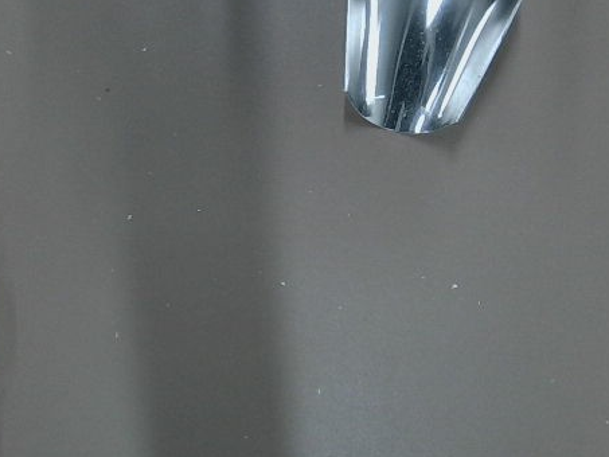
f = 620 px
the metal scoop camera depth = 13.2 inches
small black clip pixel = not found
